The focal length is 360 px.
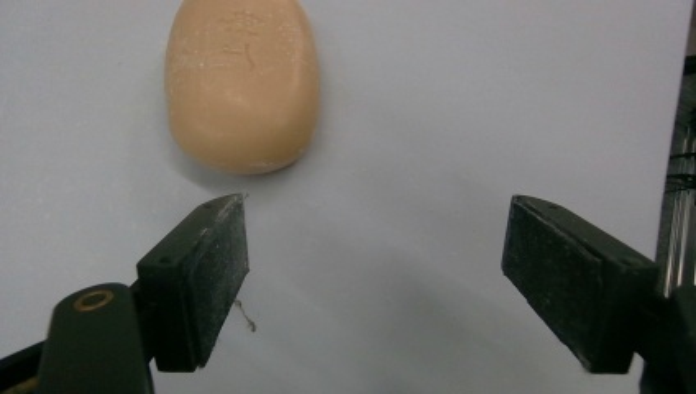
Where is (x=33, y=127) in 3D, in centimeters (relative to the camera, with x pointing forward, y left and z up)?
(13.8, 12.2, 2.7)

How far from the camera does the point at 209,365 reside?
11.2 cm

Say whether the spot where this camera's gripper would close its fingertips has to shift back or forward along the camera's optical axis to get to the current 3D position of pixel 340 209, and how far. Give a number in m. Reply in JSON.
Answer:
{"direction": "forward", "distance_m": 0.024}

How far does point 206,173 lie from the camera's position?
0.138 metres

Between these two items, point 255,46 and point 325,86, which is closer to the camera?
point 255,46

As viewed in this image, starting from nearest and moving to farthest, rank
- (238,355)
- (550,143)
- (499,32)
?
(238,355) → (550,143) → (499,32)

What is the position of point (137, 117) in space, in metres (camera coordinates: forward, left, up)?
(0.144, 0.085, 0.032)

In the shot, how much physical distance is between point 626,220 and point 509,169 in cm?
5.1

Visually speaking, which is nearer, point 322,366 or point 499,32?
point 322,366

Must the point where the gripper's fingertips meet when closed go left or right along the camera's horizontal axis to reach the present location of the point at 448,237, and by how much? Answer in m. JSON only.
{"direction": "right", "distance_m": 0.030}

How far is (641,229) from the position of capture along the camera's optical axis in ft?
0.477

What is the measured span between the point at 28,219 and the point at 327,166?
0.353ft

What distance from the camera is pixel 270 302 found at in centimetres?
12.1

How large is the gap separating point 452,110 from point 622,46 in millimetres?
109

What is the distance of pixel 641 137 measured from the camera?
0.163 m

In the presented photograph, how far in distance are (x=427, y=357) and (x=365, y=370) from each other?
0.071 ft

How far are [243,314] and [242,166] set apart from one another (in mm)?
50

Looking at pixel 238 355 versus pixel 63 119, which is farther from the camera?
pixel 63 119

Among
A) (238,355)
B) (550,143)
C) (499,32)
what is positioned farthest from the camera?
(499,32)

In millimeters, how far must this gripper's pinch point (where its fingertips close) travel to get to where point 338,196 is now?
30

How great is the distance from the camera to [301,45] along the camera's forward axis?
13.6 cm

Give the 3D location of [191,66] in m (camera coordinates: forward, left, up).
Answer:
(0.123, 0.054, 0.045)

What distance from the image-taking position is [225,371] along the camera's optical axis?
0.112 meters

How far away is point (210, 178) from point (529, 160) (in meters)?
0.132

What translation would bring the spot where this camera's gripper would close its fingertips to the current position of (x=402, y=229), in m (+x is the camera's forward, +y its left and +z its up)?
(0.024, -0.012, -0.006)

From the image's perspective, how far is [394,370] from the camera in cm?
11.7

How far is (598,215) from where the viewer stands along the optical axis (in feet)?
0.478
